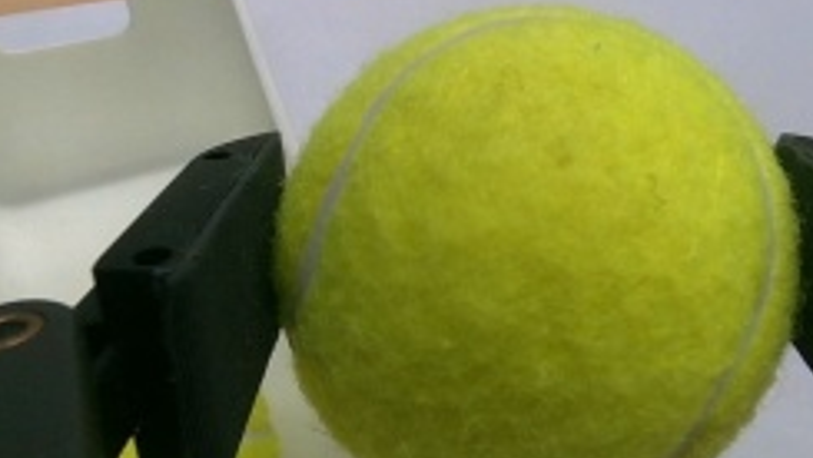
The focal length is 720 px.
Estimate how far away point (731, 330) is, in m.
0.077
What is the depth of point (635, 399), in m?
0.074
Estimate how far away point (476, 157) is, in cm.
7.3
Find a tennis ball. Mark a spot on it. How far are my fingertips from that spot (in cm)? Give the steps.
Where the fingertips would meet: at (513, 214), depth ≈ 10.8 cm
Tennis ball: at (535, 230), depth ≈ 7.1 cm
Ahead = object depth - fingertip depth = 7.1 - 10.8 = -3.7 cm
Right of the fingertips ≈ 0.1 cm
Down from the fingertips ≈ 0.3 cm
Straight-line distance = sqrt(ahead^2 + right^2 + down^2) = sqrt((-3.7)^2 + 0.1^2 + 0.3^2) = 3.7 cm
